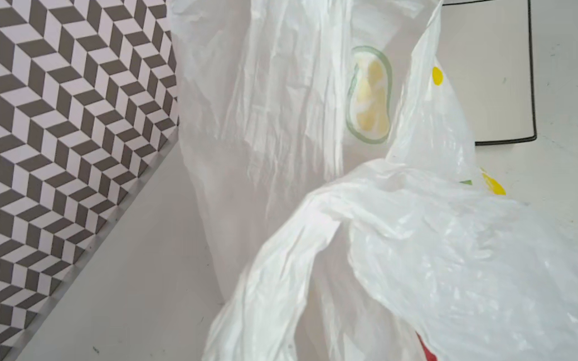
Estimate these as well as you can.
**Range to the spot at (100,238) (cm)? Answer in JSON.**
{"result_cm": 53.7}

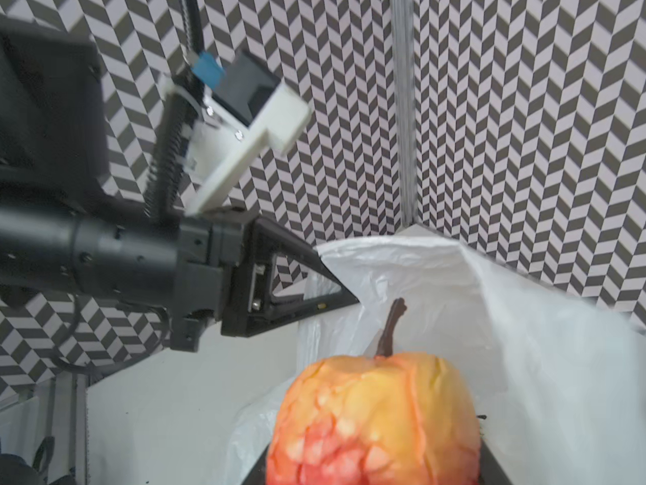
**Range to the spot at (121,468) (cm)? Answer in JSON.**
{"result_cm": 42.9}

